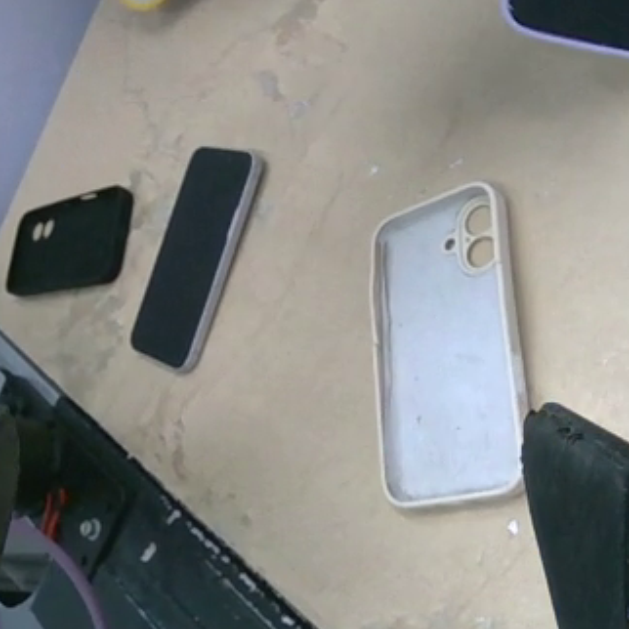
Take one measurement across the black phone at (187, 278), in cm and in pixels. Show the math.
Real span ≈ 14.3 cm
Edge pixels: (160, 361), (230, 151)
Apparent span = √((230 − 160)² + (361 − 151)²) = 221 px
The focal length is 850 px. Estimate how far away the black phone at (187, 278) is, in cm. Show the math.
Distance = focal length × real span / apparent span = 850 × 14.3 / 221 = 55.0 cm
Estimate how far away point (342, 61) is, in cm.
51.4
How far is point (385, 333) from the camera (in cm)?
43.6
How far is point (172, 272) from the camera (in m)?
0.567
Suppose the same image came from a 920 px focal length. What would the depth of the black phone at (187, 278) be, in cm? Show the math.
Distance = focal length × real span / apparent span = 920 × 14.3 / 221 = 59.5 cm
